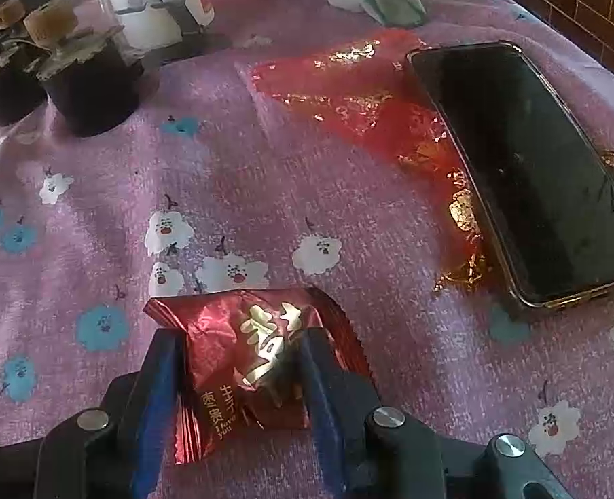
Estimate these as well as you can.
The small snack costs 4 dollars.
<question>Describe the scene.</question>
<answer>A table is covered with a purple cloth patterned with white and blue shapes. A shiny red packet with gold markings is at the gripper's fingers, and a red and gold wrapper lies behind it near a phone. Dark jars with cork-like tops stand at the upper left.</answer>
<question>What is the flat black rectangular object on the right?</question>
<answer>It is a phone with its screen dark.</answer>
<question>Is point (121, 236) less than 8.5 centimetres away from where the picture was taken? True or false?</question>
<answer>False</answer>
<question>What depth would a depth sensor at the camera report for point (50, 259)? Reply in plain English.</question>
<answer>Judging by eye, point (50, 259) is 18.0 centimetres from the camera.</answer>
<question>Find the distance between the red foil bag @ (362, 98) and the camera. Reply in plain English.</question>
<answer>Judging by eye, the red foil bag @ (362, 98) is 18.4 centimetres from the camera.</answer>
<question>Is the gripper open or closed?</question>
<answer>Open, with its fingers apart</answer>
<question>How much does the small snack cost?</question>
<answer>4 dollars</answer>
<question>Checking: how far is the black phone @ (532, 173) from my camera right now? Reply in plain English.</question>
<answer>From the viewpoint of this photo, the black phone @ (532, 173) is 16.1 centimetres away.</answer>
